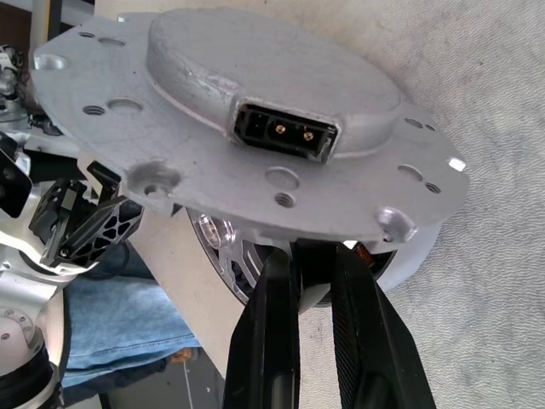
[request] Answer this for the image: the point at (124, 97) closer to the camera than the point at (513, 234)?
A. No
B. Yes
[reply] B
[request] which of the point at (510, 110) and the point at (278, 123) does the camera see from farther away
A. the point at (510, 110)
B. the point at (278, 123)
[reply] A
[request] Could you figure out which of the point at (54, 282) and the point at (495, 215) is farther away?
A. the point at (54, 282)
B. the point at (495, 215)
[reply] A
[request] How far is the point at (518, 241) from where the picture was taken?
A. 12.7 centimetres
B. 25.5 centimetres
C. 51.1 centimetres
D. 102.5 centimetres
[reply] A
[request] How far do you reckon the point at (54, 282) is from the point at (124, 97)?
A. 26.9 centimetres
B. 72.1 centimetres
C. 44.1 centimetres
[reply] A
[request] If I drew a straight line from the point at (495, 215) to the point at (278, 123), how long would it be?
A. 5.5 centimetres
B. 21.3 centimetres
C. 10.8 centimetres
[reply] C
